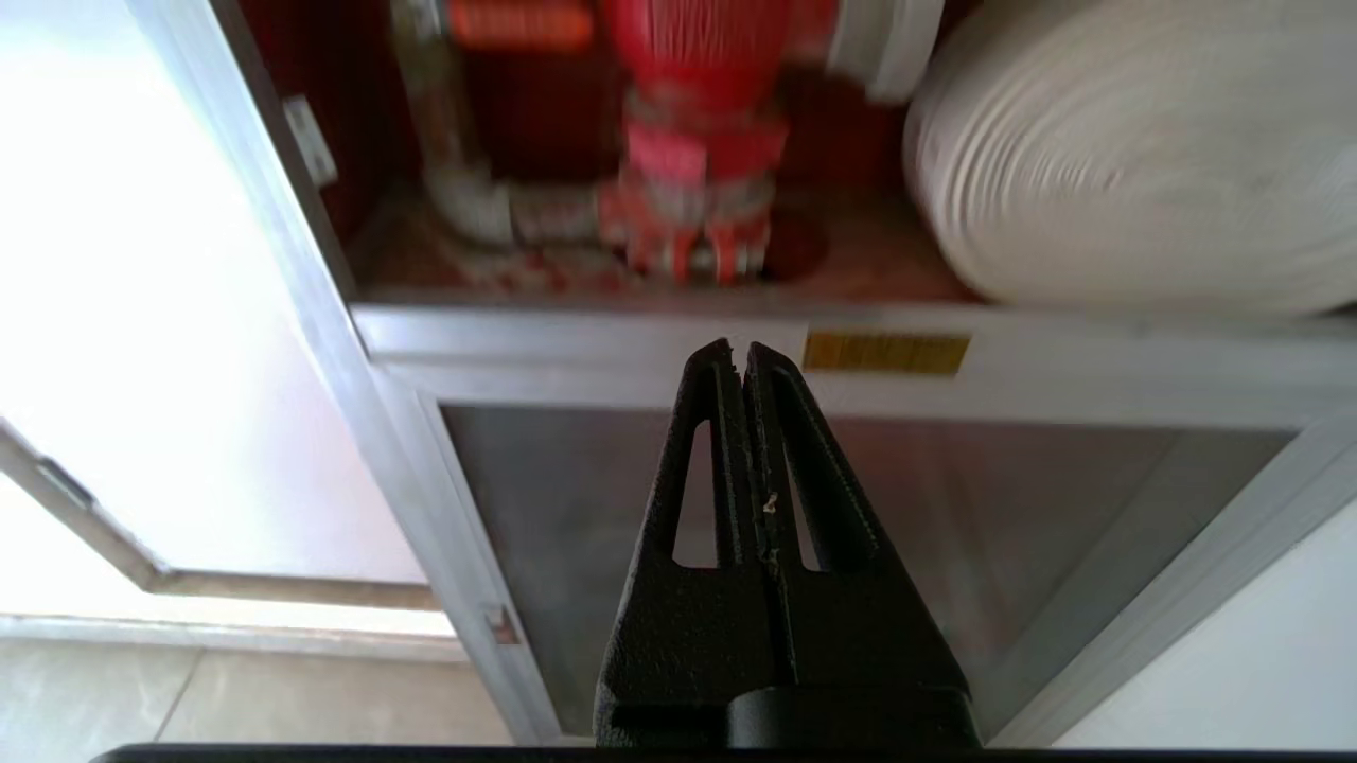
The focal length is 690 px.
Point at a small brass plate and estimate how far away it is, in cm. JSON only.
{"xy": [887, 353], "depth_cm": 40.1}
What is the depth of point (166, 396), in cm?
80.4
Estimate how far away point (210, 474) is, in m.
0.911
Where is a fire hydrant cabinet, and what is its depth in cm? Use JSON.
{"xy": [594, 339], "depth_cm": 40.7}
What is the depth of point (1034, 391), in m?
0.417
